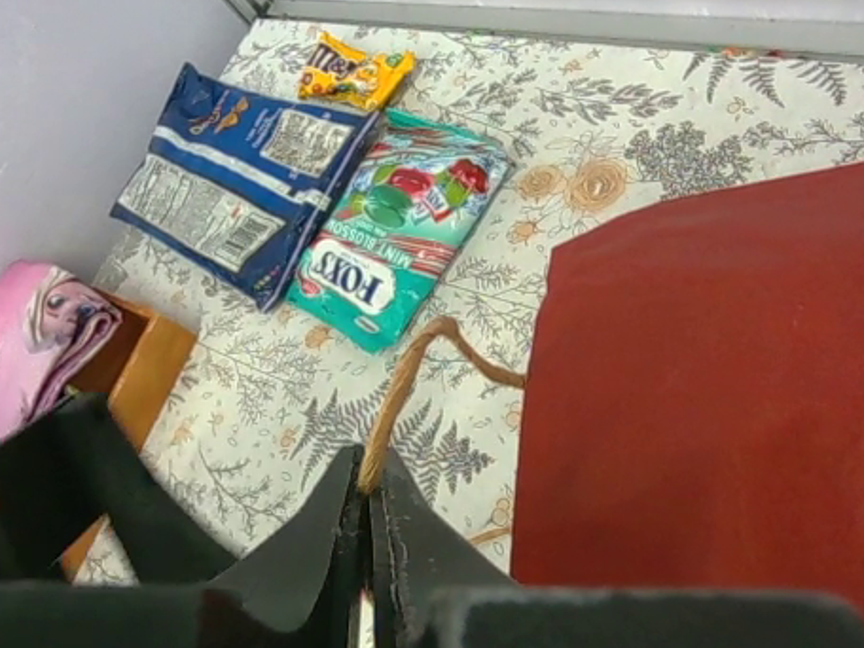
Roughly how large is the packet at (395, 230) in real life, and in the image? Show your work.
Physical size: about 17.4 cm
Edges: (338, 328), (456, 127)
Apparent size = sqrt((456 - 338)^2 + (328 - 127)^2) = 233 px
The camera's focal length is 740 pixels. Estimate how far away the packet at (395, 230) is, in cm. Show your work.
Distance = focal length * physical size / apparent size = 740 * 17.4 / 233 = 55.3 cm
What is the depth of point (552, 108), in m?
0.527
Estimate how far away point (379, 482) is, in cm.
11.9
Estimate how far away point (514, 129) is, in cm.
53.9
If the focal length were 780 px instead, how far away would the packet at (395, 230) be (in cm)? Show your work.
Distance = focal length * physical size / apparent size = 780 * 17.4 / 233 = 58.2 cm
